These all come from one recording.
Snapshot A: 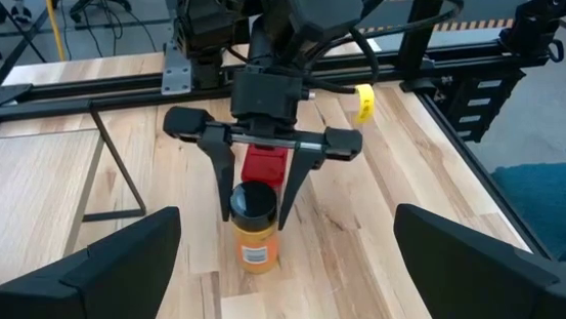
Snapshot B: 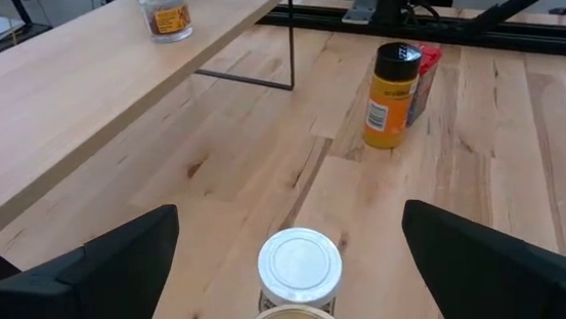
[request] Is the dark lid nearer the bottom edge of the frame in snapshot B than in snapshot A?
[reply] No.
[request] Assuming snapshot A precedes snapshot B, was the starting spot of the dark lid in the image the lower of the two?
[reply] Yes.
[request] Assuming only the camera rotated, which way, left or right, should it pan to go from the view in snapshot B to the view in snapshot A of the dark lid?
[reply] Right.
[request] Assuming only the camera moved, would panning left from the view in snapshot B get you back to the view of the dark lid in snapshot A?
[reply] No.
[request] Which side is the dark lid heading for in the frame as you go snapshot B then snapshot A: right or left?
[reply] Left.
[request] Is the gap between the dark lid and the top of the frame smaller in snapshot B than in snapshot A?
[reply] Yes.
